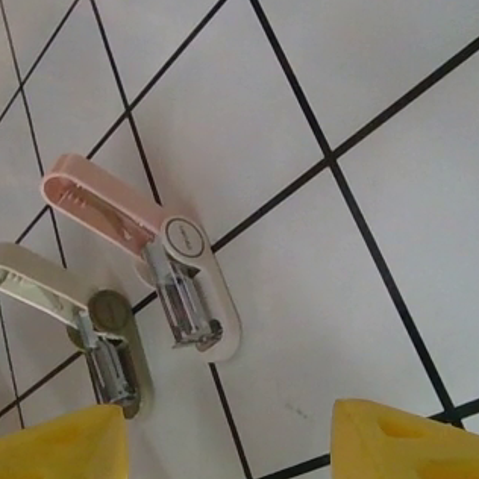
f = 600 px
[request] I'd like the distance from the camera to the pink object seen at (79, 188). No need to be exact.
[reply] Approx. 259 millimetres
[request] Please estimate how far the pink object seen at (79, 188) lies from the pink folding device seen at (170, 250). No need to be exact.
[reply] Approx. 48 millimetres
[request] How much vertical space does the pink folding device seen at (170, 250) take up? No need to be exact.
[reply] Approx. 63 millimetres
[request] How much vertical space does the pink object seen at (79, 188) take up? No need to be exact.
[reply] Approx. 65 millimetres
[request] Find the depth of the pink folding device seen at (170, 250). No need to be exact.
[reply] Approx. 264 millimetres
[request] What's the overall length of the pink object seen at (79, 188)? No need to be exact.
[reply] Approx. 54 millimetres
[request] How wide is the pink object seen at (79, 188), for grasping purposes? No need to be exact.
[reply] Approx. 25 millimetres
